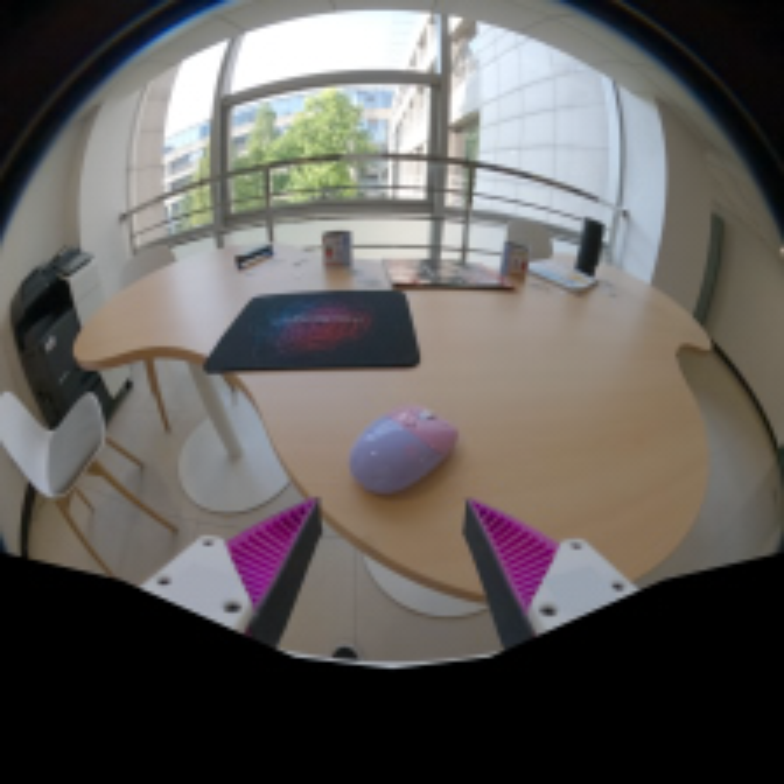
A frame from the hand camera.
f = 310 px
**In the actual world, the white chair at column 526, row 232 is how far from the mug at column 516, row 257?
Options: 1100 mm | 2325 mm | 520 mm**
1100 mm

